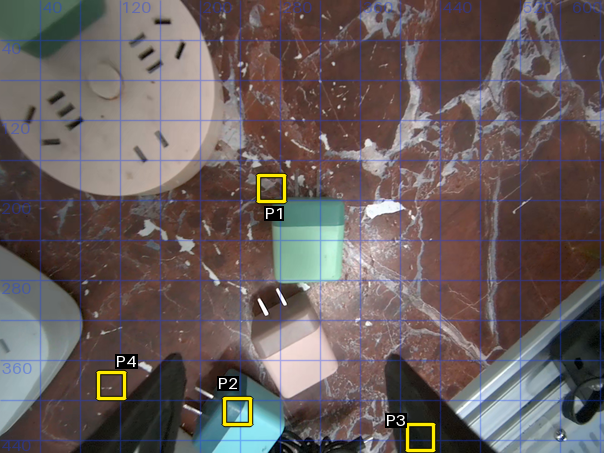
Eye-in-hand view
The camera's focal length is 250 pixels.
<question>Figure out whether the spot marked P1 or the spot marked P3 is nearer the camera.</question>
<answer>spot marked P3</answer>
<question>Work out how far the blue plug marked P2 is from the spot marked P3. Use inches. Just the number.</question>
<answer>4.5</answer>
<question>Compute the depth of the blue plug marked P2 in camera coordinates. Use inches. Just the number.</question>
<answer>6.0</answer>
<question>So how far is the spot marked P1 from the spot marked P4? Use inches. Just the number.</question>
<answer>6.4</answer>
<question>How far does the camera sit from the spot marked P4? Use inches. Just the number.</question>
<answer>6.5</answer>
